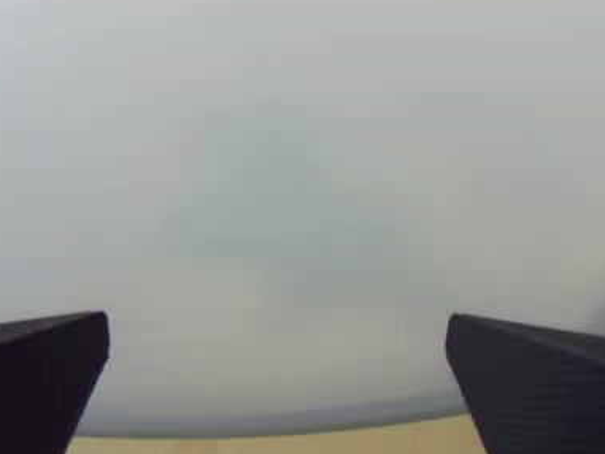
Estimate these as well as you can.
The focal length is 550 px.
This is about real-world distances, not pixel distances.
distance pixel 138,61 to pixel 513,76: 258 mm
depth reading for pixel 399,365: 504 mm
nearer the camera, pixel 513,76 or pixel 134,365: Pixel 513,76
pixel 396,362 compared to pixel 297,183, nearer: Pixel 297,183
pixel 396,362 distance from pixel 386,123: 241 mm
